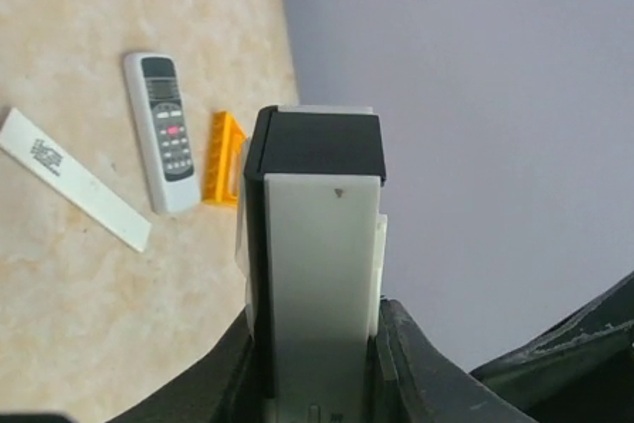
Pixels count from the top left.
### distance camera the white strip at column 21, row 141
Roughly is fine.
~39 centimetres.

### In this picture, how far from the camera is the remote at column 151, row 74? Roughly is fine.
~50 centimetres.

